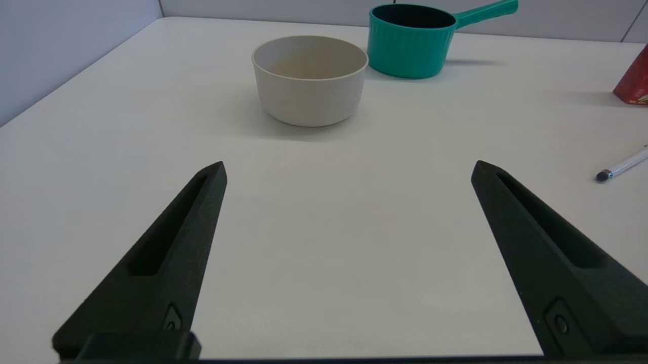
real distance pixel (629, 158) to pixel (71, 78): 61.7 centimeters
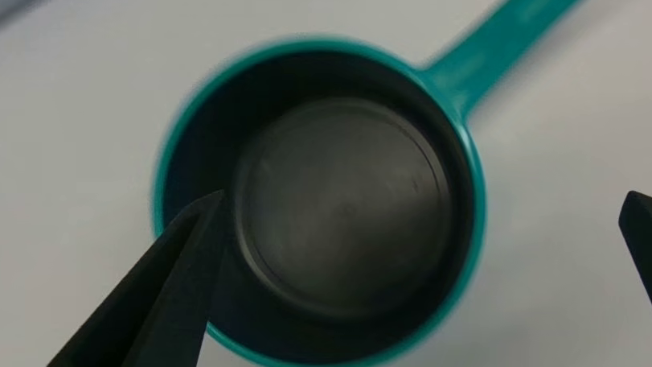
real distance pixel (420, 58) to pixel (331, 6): 5.1 centimeters
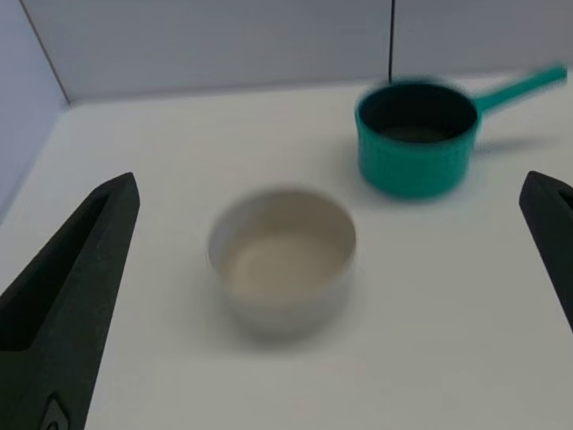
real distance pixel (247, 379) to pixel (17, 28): 46.8 centimeters
